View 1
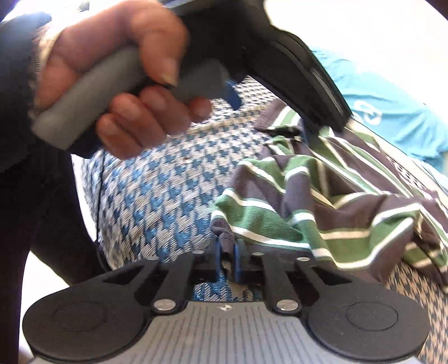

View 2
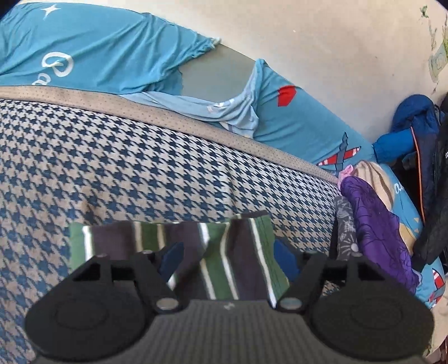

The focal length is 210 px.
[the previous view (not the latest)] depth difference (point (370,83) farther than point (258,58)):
27.0 cm
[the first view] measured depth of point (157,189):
20.6 cm
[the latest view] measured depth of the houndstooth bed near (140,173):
26.5 cm
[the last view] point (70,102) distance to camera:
25.4 cm
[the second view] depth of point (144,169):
27.3 cm
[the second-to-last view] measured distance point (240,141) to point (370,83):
43.6 cm
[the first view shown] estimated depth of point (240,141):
29.7 cm
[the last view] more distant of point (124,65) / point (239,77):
point (239,77)
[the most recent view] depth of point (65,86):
25.0 cm
